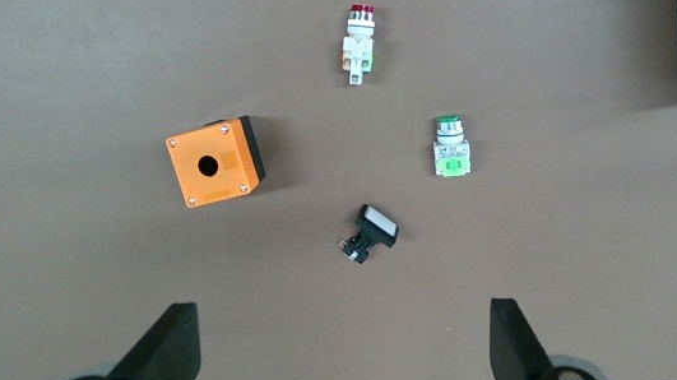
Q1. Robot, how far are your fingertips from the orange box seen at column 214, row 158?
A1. The orange box seen at column 214, row 158 is 37.5 centimetres away.

